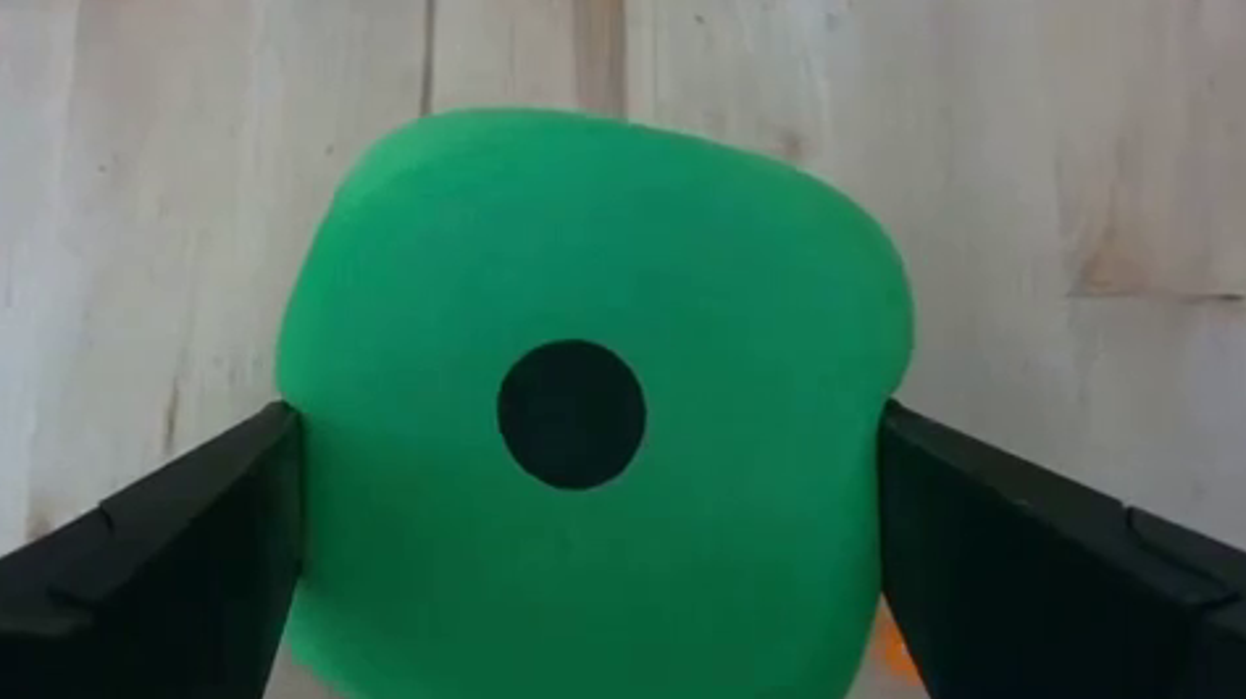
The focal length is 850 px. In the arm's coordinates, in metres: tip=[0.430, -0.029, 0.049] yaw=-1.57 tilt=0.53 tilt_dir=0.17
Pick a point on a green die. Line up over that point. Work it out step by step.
Green die: pixel (598, 421)
Where the gripper would land: (588, 431)
Gap right in the image ≈ 0.001 m
Gap up in the image ≈ 0.001 m
Image right, in the arm's axes = (cos(yaw), sin(yaw)) = (cos(-1.57), sin(-1.57)) = (0.001, -1.000)
Image up, in the arm's axes = (-sin(yaw), cos(yaw)) = (1.000, 0.001)
Move = gap right × image right + gap up × image up = 0.001 × (0.001, -1.000) + 0.001 × (1.000, 0.001) = (0.001, -0.001) m
New position = tip + move = (0.430, -0.029) + (0.001, -0.001) = (0.431, -0.030) m
Distance to move = √(0.001² + (-0.001)²) = 0.001 m
Lined up before the move (within 0.02 m)? 0.001 < 0.02, so yes
